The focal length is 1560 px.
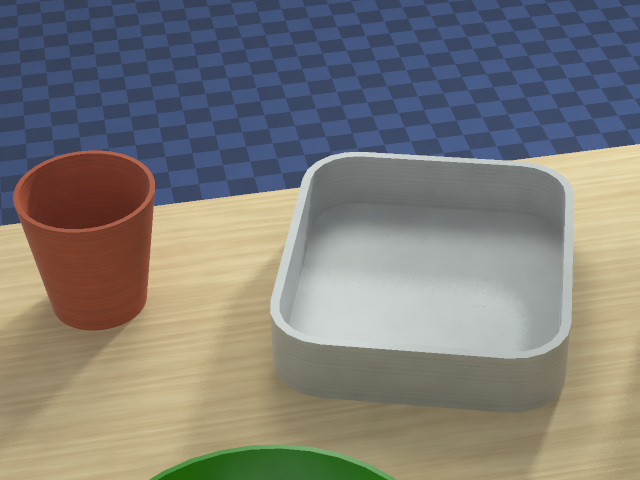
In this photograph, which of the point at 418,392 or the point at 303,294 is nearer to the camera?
the point at 418,392

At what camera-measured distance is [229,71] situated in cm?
249.5

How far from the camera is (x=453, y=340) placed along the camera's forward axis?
0.909 metres

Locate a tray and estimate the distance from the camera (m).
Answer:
[427, 282], 0.952 m

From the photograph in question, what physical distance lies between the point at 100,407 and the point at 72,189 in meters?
0.142

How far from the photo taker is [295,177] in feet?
7.398

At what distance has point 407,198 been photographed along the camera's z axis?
1.012 meters

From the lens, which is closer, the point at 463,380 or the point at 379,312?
the point at 463,380

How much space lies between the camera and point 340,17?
8.616 ft

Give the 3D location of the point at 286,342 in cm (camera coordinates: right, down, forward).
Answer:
(-1.9, 5.7, 86.5)

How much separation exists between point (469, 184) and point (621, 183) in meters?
0.111

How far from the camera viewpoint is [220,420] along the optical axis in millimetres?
865

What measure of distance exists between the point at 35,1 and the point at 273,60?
0.468 m

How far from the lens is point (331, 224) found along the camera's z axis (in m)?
1.002

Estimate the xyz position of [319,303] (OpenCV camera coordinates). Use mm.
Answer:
(0, 38, 939)

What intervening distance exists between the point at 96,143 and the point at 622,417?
158.0cm

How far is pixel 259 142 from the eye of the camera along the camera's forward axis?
2330 millimetres

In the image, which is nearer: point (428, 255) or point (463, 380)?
point (463, 380)
